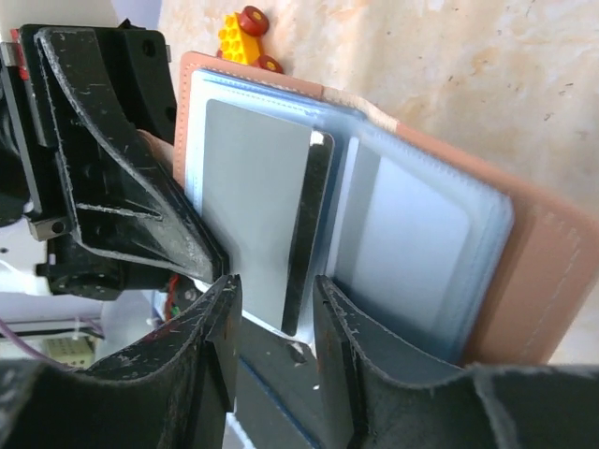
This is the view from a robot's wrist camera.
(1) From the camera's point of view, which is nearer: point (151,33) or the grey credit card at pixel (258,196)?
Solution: grey credit card at pixel (258,196)
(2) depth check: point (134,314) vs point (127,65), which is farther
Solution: point (134,314)
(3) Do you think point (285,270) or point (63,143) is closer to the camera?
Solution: point (285,270)
